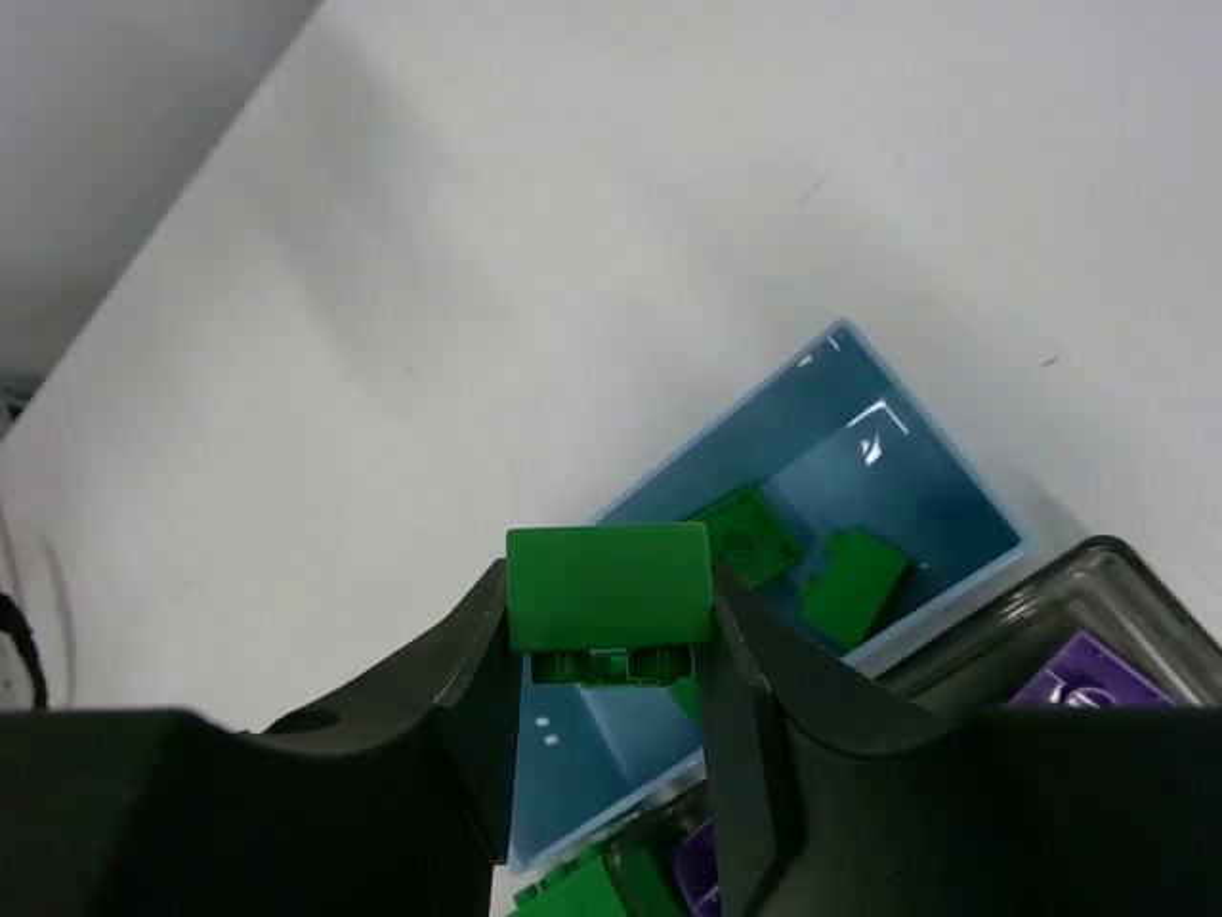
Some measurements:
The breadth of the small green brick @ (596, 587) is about 0.02 metres.
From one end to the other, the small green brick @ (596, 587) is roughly 0.03 metres.
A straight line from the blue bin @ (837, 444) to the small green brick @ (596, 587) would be 0.16 metres long.
